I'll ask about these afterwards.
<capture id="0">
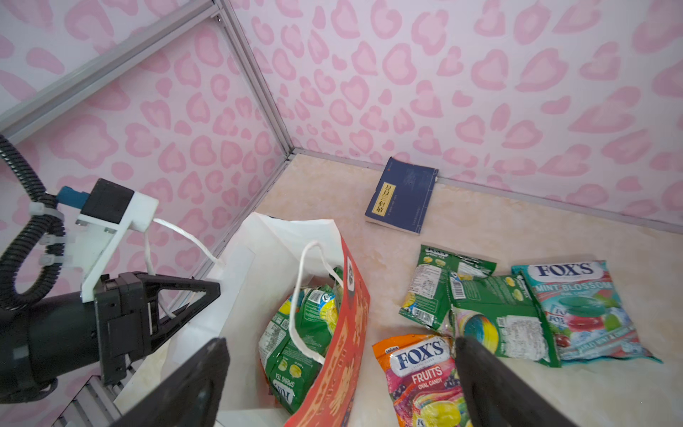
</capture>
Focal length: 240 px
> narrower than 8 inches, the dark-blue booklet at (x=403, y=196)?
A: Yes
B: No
A
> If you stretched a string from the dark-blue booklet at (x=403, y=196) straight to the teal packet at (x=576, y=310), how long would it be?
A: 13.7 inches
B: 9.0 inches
A
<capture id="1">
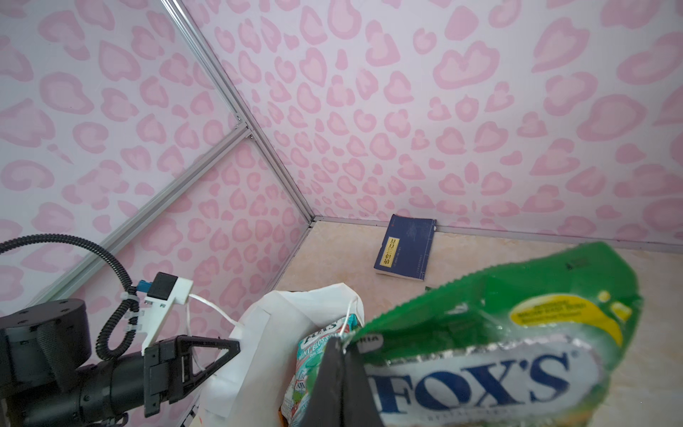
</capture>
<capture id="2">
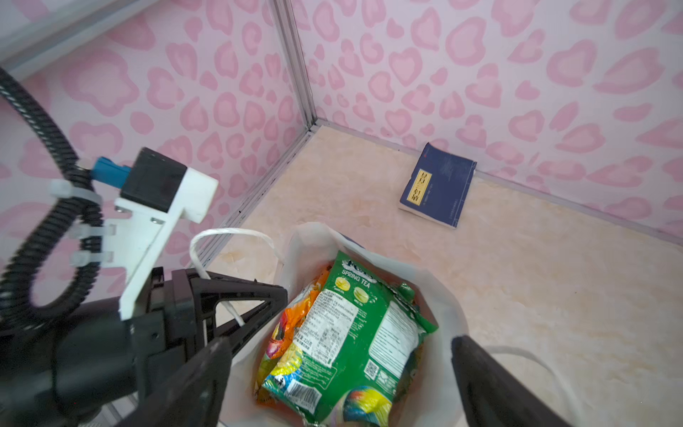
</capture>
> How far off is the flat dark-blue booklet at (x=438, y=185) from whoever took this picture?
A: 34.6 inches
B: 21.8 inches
B
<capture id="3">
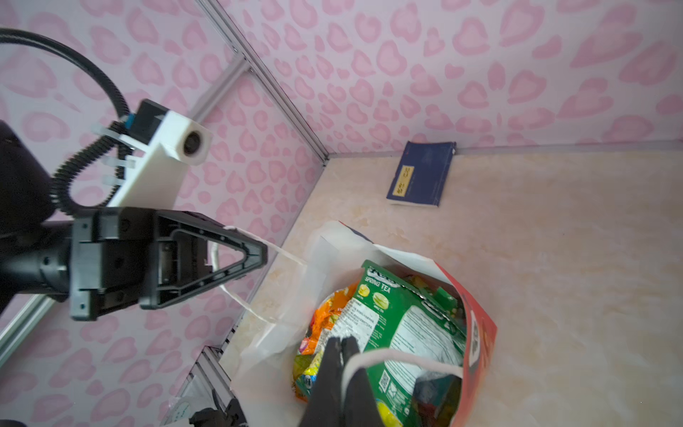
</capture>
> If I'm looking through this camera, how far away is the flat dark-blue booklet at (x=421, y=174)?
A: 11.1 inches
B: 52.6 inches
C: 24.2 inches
C
